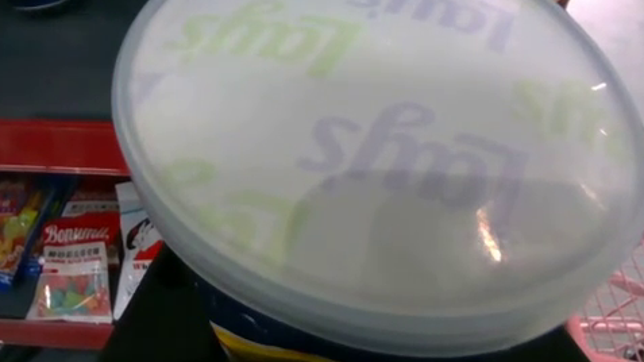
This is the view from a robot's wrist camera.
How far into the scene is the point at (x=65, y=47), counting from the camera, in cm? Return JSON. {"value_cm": 35.5}
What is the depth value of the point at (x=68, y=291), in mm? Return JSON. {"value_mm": 630}
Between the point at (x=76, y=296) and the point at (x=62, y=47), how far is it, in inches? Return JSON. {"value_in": 16.6}
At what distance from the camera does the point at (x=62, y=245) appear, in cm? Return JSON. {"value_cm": 65.3}
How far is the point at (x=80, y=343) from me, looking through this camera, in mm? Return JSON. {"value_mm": 643}
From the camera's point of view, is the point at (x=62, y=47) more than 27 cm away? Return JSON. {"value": true}
